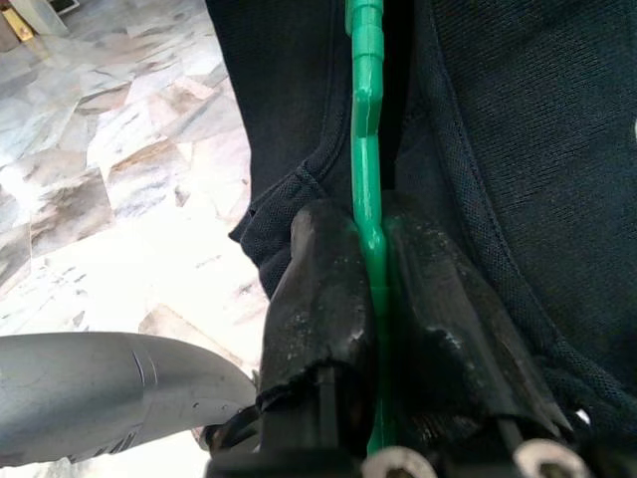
pixel (130,162) rearward offset from pixel (473,447): 121.8 centimeters
3D dist pixel (453,255) to pixel (130,162): 139.1 centimeters
range to pixel (453,255): 6.5 centimeters
